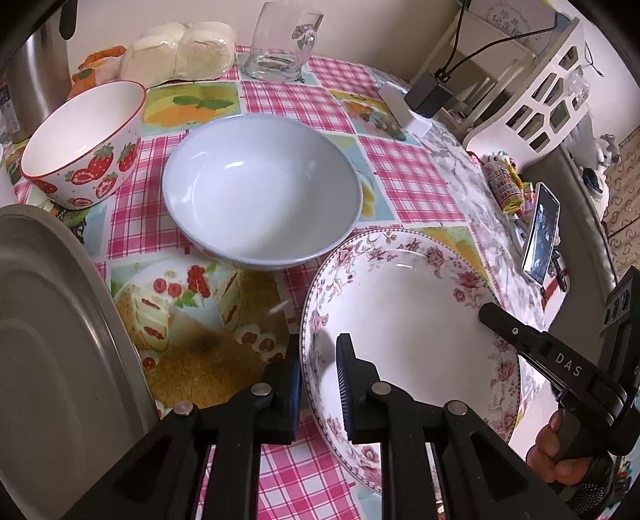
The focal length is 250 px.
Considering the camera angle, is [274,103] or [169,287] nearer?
[169,287]

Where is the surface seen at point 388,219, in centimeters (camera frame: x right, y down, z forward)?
(6.4, -3.8, 22.5)

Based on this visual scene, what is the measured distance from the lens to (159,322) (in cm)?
12.5

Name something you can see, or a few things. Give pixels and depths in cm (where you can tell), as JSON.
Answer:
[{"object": "pale blue bowl", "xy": [261, 193], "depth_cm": 17.0}, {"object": "steel kettle", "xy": [36, 70]}, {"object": "floral-rimmed white plate", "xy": [412, 323], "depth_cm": 17.4}, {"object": "strawberry bowl", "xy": [81, 148]}, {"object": "steel plate", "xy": [44, 344]}, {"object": "glass mug", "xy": [281, 41]}]

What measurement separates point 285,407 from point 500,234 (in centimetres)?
38.7

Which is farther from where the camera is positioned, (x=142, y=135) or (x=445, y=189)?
(x=445, y=189)

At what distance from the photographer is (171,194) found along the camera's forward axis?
11.0cm

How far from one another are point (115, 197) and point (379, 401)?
0.715 feet

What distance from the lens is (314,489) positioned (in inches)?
4.31

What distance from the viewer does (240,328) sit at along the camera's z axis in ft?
0.470

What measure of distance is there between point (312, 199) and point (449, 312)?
14.0 cm

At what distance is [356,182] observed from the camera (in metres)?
0.150

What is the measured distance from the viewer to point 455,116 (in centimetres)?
53.3

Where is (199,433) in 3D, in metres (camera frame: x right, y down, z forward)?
(-0.038, 0.053, 0.058)

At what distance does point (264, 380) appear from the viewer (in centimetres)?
8.3

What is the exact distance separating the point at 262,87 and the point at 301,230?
0.234 metres

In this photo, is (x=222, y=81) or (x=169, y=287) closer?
(x=169, y=287)

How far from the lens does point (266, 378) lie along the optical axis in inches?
3.29
